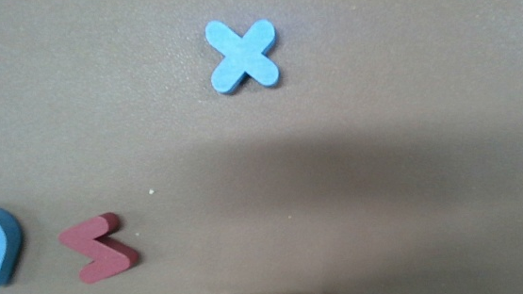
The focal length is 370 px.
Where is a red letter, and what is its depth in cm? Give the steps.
Pixel: (98, 248)
Endpoints: (85, 221), (114, 274)
Apparent size = √((114 − 85)² + (274 − 221)²) = 60 px
Physical size ≈ 2.5 cm
Depth = focal length × physical size / apparent size = 370 × 2.5 / 60 = 15.4 cm
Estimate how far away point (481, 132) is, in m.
0.143
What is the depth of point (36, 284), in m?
0.156
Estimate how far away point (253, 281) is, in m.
0.155
